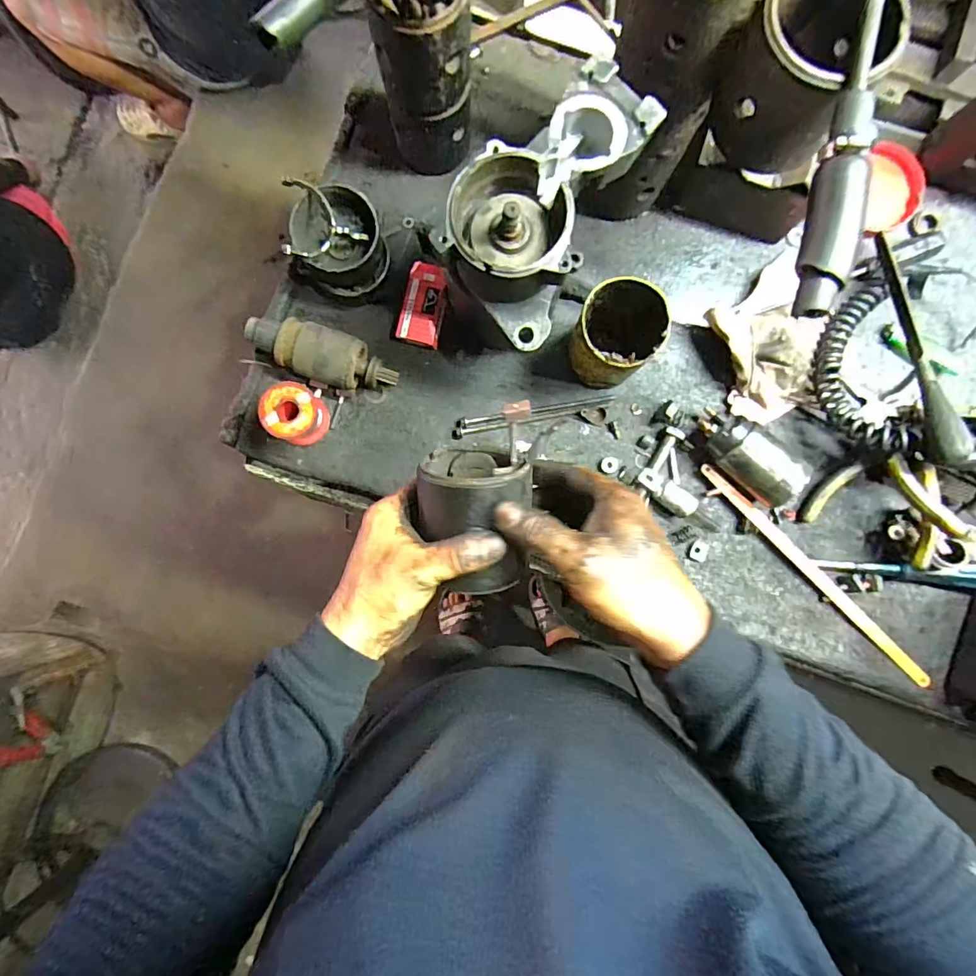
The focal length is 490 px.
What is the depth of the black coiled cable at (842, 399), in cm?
47.9
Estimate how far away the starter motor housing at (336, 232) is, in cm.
48.1
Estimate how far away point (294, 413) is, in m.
0.47
